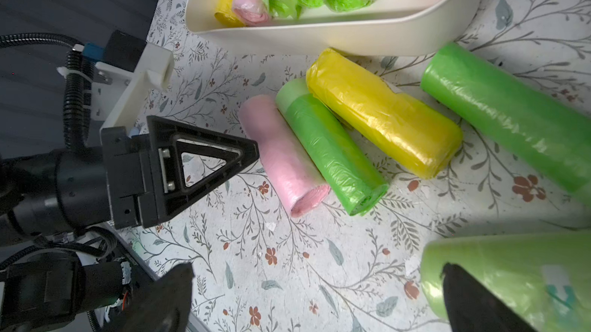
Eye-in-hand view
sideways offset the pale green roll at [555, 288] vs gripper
right by 0.13 meters
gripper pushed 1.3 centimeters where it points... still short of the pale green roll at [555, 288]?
yes
